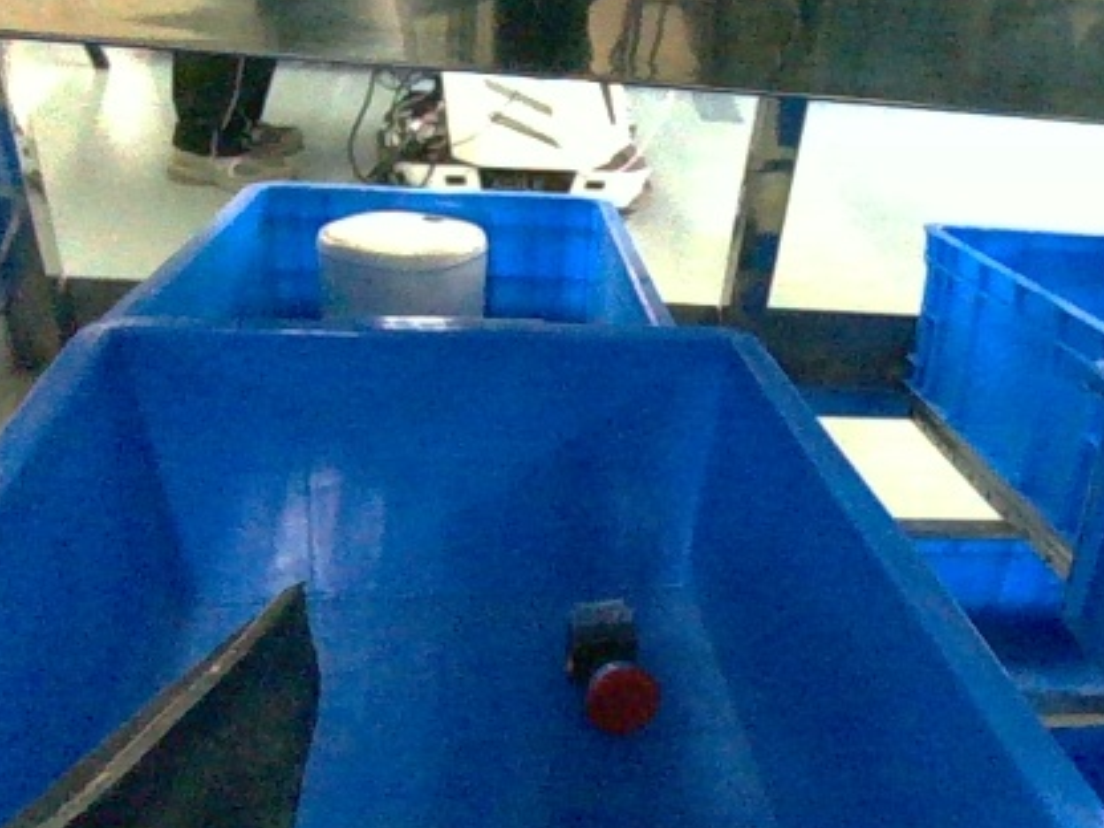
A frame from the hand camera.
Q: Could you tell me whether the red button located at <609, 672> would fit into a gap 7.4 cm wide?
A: Yes
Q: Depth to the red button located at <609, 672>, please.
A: 53.4 cm
